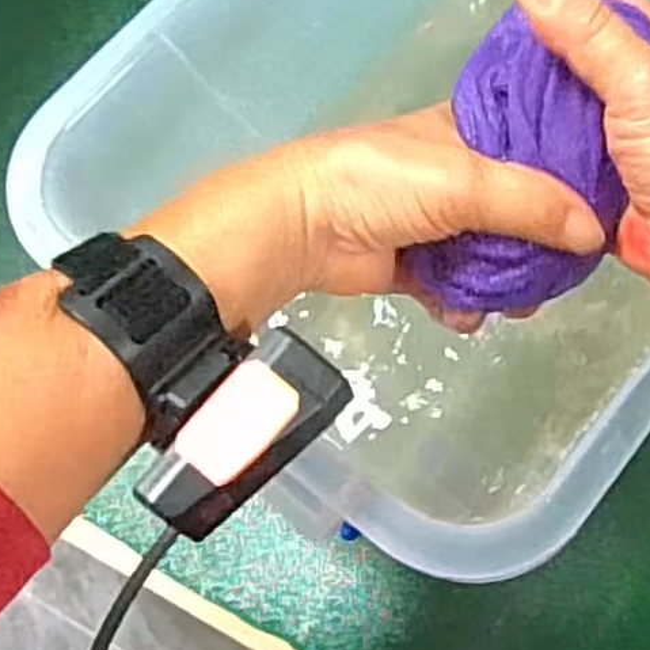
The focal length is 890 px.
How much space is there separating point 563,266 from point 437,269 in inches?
1.88

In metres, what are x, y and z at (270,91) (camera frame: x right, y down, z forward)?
(-0.029, -0.129, 0.493)

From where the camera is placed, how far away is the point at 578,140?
31.3 centimetres

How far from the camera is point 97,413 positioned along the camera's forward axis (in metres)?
0.278

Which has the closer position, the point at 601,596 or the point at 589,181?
the point at 589,181

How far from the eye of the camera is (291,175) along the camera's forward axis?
0.308m

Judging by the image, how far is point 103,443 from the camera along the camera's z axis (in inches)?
11.16

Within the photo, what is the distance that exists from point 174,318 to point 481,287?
11.3 cm

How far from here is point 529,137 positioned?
0.318m

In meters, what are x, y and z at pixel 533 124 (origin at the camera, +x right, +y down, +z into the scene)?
(0.077, -0.074, 0.316)

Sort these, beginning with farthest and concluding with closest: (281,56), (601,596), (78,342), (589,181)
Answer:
(601,596)
(281,56)
(589,181)
(78,342)

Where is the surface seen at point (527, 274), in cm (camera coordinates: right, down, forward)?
(7.6, -1.9, 32.4)

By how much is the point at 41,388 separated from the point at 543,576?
1.217 feet

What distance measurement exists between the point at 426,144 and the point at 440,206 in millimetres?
25

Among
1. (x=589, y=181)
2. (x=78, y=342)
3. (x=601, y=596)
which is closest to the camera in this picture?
(x=78, y=342)

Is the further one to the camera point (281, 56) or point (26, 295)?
point (281, 56)

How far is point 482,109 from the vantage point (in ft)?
1.069

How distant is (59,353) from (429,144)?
0.458 feet

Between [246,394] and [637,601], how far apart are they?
349 millimetres

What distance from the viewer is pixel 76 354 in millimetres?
273

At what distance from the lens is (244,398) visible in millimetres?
289

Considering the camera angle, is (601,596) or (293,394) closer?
(293,394)

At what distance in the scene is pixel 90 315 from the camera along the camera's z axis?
27.9 cm
